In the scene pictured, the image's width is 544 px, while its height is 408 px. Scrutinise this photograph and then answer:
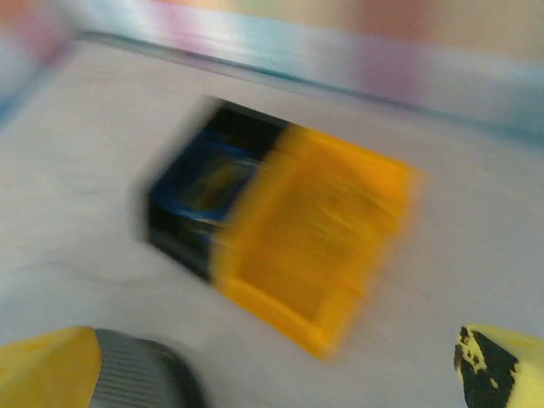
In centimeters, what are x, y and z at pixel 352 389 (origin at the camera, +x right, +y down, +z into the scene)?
(7.1, 16.4, 31.3)

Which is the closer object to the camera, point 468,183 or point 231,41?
point 468,183

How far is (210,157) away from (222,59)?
0.233 metres

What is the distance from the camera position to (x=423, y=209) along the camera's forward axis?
1.234 ft

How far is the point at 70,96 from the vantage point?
0.639 metres

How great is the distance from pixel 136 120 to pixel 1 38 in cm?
33.8

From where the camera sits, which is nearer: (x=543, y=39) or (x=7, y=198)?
(x=543, y=39)

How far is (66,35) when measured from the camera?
29.05 inches

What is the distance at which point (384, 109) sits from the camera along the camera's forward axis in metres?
0.470

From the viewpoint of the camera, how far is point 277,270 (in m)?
0.379

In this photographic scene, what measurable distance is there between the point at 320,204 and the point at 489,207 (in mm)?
169

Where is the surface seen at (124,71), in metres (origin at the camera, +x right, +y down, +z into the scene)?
(-0.261, -0.234, 0.634)

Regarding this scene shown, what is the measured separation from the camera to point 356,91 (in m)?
0.479

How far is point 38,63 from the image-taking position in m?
0.713

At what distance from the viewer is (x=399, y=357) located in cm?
31.6

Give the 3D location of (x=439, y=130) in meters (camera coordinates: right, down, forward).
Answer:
(0.201, -0.088, 0.431)

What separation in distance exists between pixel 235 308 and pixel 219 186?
5.59 inches

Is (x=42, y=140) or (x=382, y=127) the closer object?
(x=382, y=127)

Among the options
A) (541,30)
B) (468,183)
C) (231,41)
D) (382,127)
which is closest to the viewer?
(541,30)

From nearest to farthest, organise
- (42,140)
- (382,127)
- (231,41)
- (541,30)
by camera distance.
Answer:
1. (541,30)
2. (382,127)
3. (231,41)
4. (42,140)

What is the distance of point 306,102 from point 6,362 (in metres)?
0.467

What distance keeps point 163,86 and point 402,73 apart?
1.221ft

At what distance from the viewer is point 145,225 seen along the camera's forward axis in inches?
15.64
